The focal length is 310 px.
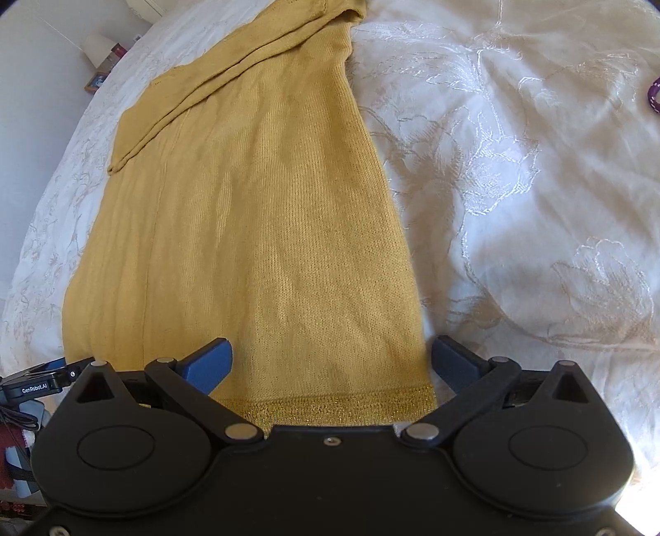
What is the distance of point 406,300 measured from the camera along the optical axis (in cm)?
12.6

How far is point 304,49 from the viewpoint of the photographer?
214mm

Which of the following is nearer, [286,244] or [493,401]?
[493,401]

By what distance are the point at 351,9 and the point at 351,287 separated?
0.264 m

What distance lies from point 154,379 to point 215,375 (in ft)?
0.125

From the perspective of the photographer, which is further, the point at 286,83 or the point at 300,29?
the point at 300,29

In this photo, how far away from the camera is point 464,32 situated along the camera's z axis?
0.147 m

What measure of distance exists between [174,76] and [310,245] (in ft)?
1.426

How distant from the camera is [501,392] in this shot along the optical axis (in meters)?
0.068

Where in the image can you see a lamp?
(96, 49)

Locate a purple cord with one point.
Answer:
[652, 95]

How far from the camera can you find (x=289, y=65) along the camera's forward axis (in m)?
0.219

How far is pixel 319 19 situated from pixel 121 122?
0.398 metres

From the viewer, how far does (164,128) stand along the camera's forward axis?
0.954 feet

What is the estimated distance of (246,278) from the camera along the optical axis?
0.152 metres

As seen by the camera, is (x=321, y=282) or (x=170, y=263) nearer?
(x=321, y=282)

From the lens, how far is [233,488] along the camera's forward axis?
40 mm

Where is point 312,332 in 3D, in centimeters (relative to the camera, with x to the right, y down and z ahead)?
(-1.0, 2.7, 13.3)

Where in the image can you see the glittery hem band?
[330, 405]

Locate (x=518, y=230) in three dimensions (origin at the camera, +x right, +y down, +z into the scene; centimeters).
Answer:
(7.7, -1.7, 11.1)

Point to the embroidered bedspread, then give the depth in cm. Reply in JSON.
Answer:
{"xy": [515, 205], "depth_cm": 11.2}
